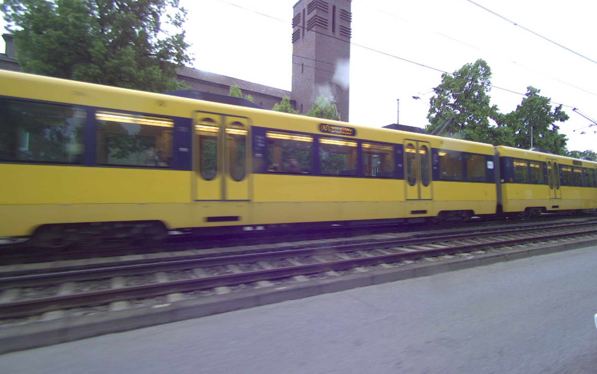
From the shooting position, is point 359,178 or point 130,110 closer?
point 130,110

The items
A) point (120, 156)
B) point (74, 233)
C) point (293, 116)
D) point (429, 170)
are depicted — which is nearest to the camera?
point (74, 233)

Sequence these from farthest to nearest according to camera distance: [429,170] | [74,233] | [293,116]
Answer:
[429,170] > [293,116] > [74,233]

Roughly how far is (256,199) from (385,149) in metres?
7.60

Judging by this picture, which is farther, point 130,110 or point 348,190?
point 348,190

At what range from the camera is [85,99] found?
6.54m

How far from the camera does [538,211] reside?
672 inches

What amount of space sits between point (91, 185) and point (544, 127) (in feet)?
182

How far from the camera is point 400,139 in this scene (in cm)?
1128

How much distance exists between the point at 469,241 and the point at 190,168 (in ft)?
28.0

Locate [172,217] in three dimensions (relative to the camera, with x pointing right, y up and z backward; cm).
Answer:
(-288, -67, -733)

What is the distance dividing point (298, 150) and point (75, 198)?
7340 mm

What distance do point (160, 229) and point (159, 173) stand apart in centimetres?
126

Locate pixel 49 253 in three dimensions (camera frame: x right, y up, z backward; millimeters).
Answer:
(-6021, -1534, -7775)

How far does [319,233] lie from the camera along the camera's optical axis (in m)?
9.99

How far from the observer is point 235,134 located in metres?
10.1

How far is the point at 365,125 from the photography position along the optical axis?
1063 centimetres

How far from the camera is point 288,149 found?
8886mm

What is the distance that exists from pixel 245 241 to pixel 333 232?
13.9ft

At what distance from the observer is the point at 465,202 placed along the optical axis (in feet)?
43.0

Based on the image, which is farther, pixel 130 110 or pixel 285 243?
pixel 285 243

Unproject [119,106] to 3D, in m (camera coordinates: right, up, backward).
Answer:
(-3.83, 1.65, -6.86)

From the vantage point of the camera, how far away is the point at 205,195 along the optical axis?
7.71 metres
